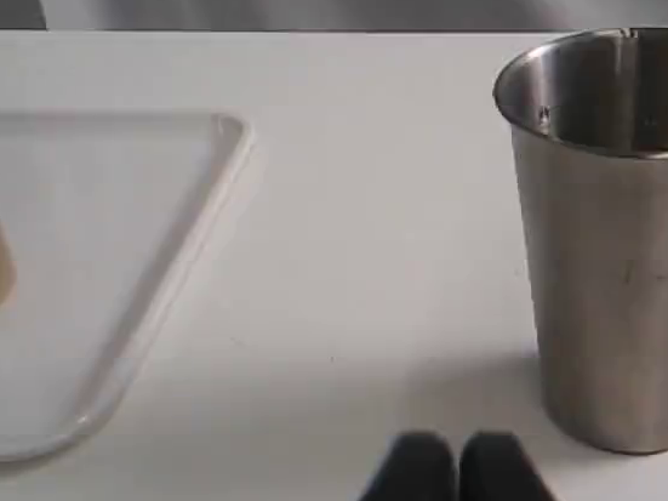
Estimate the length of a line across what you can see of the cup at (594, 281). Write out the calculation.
True size: about 14.0 cm
Edge pixels: (557, 422), (663, 28)
Apparent size = sqrt((663 - 557)^2 + (422 - 28)^2) = 408 px
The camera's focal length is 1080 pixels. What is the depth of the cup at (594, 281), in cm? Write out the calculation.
Distance from the camera = focal length * true size / apparent size = 1080 * 14.0 / 408 = 37.1 cm
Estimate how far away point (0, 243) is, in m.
0.46
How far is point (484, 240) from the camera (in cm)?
49.8
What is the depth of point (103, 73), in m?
0.66
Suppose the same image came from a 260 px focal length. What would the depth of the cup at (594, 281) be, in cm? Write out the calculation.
Distance from the camera = focal length * true size / apparent size = 260 * 14.0 / 408 = 8.9 cm
